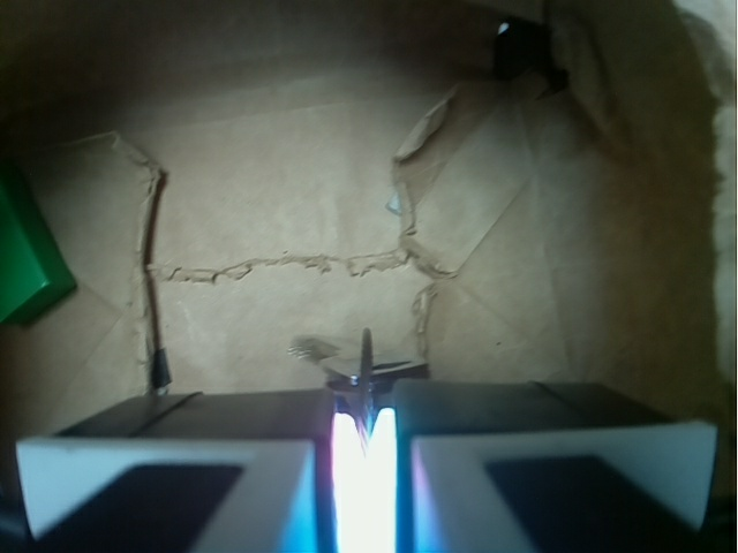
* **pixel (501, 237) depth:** 145 mm
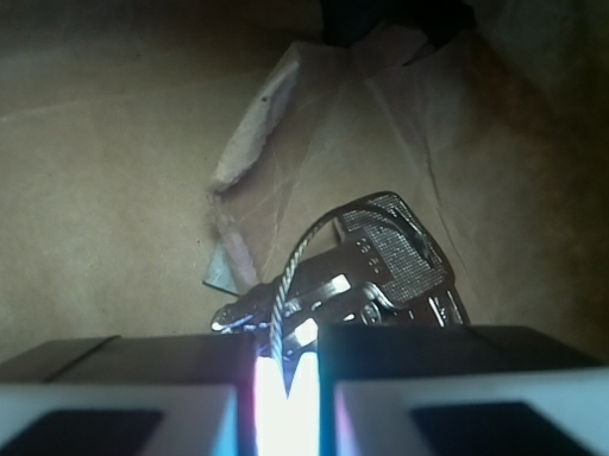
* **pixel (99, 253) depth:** 70 mm
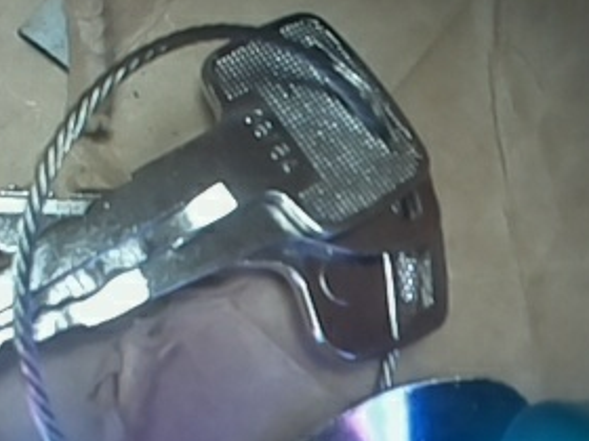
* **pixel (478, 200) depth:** 89 mm
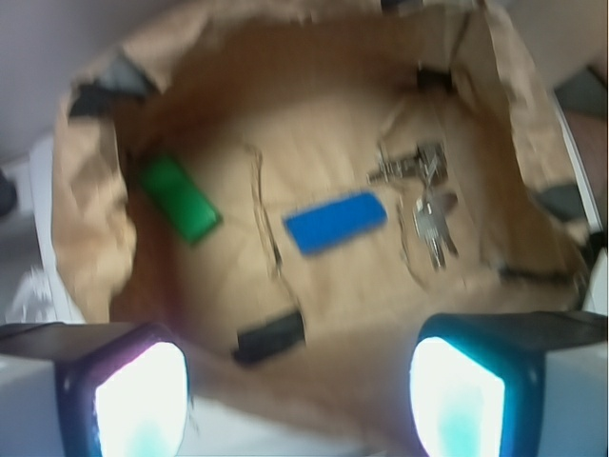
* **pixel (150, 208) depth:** 229 mm
